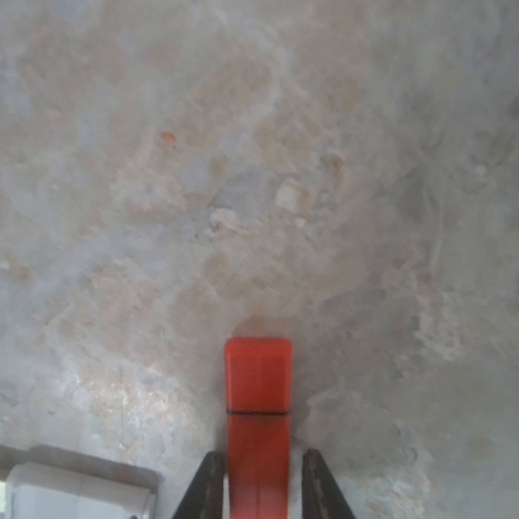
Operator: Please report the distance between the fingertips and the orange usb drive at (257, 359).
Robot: 3.5 cm
